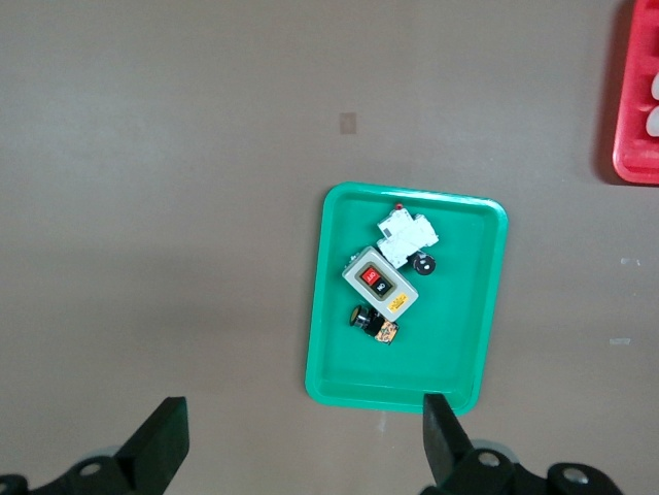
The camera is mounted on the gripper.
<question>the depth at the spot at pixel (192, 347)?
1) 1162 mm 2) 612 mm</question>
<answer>2)</answer>
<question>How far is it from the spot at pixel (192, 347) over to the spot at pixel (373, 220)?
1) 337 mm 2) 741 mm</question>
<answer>1)</answer>
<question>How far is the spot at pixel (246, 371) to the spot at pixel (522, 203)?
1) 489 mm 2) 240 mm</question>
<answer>1)</answer>
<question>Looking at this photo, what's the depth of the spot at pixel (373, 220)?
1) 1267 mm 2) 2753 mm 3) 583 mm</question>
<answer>3)</answer>
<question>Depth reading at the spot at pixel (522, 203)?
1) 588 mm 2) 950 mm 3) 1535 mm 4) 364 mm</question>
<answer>1)</answer>
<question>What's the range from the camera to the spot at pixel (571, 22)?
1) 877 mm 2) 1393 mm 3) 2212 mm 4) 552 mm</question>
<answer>4)</answer>
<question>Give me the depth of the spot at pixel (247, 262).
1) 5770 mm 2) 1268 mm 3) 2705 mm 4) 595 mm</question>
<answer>4)</answer>
